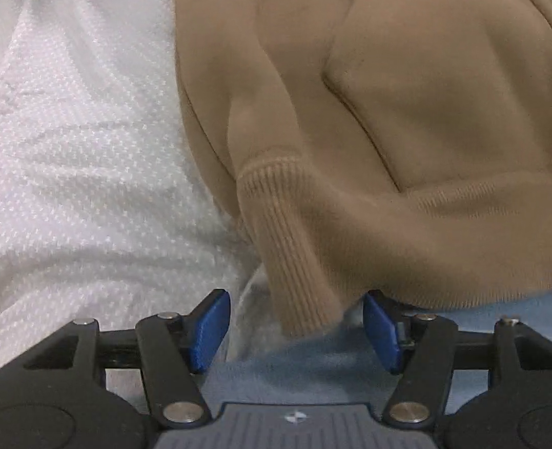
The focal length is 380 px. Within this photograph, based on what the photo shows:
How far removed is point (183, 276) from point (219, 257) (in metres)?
0.022

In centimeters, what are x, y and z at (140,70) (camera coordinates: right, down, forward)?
(-9.1, -10.1, 23.1)

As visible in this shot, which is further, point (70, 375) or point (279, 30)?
point (279, 30)

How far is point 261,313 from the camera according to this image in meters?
0.165

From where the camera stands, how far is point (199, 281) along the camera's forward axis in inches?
7.67

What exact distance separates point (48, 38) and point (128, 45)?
0.084 meters

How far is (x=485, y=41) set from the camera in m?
0.187

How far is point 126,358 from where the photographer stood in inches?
3.50

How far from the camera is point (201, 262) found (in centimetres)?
19.7

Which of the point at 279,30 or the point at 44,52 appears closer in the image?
the point at 279,30

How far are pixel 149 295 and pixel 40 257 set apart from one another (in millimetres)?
74

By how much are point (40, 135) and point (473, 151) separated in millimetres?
268

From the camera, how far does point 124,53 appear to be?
0.775 feet

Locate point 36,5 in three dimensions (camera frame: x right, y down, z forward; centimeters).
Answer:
(-22.2, -19.6, 25.9)

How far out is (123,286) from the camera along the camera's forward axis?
197mm

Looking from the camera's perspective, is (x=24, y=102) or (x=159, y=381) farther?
(x=24, y=102)

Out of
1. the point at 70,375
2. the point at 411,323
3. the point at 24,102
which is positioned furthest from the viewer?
the point at 24,102

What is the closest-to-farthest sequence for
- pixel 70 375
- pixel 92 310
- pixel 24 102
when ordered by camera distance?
pixel 70 375, pixel 92 310, pixel 24 102

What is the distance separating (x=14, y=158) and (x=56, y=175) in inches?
1.76

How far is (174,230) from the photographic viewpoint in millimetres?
201

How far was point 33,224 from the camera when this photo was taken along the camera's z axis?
0.662 ft

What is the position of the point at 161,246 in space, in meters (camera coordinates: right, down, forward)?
(-0.061, 0.012, 0.199)

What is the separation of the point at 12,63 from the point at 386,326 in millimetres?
326
